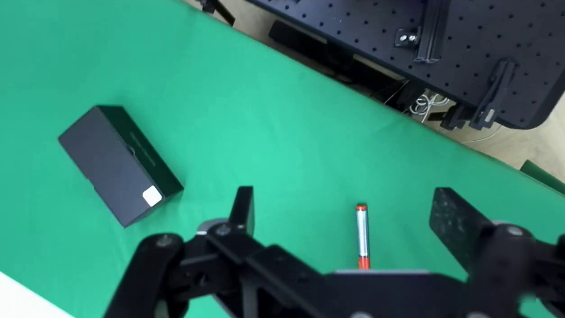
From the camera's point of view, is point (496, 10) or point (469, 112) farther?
point (469, 112)

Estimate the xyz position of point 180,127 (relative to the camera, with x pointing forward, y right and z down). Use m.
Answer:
(0.620, -0.191, -0.059)

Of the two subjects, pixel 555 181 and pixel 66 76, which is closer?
pixel 66 76

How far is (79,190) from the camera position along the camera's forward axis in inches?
26.38

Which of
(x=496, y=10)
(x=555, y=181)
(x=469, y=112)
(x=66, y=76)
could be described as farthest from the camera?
(x=555, y=181)

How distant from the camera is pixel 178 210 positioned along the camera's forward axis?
25.26 inches

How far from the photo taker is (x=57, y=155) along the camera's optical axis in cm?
66.6

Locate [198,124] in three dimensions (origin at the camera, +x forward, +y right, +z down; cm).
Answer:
(61.3, -15.5, -6.4)

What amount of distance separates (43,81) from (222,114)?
0.37 meters

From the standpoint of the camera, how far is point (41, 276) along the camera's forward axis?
2.328 feet

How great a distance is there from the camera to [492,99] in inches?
18.53

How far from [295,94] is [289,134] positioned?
0.230 feet

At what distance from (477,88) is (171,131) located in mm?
519

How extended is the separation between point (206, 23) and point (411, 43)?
0.35m

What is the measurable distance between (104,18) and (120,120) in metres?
0.19

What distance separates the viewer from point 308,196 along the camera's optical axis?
1.957 ft

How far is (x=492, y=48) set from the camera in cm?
48.1

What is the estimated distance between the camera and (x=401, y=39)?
0.49m

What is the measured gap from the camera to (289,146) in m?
0.59

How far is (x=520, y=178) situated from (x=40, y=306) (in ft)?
3.21

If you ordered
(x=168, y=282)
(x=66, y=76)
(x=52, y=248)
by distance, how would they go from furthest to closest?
(x=52, y=248), (x=66, y=76), (x=168, y=282)

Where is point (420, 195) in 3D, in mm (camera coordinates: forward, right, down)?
(567, 236, 63)
